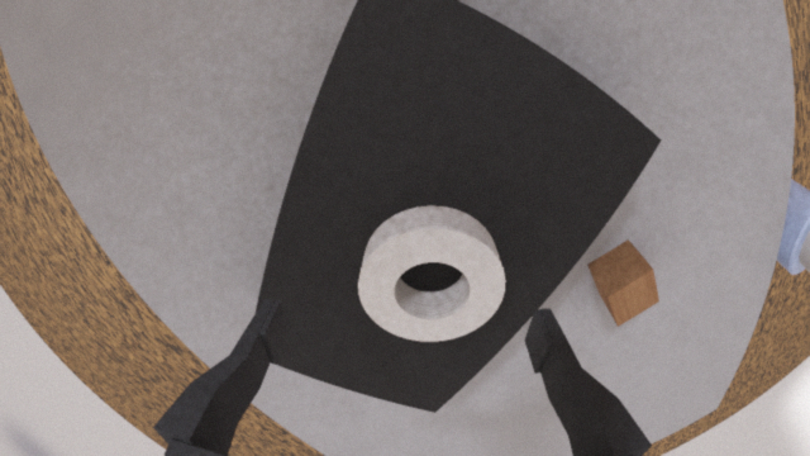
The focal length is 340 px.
Find how much the box at [446, 145] is above or below the end effector axis, per the wrist camera. Measure in centimeters. 5.0 cm up.
Find how much the roll of tape at [430, 243] is above or below the end effector axis, per the wrist camera. Measure in centimeters. 1.7 cm up.
Find how much pixel [518, 451] is above or below the end effector axis, per the wrist camera. Measure in centimeters. 35.2 cm down.
Find how much pixel [457, 48] is above or below the end effector axis, per the wrist camera. Measure in centimeters. 8.8 cm up.
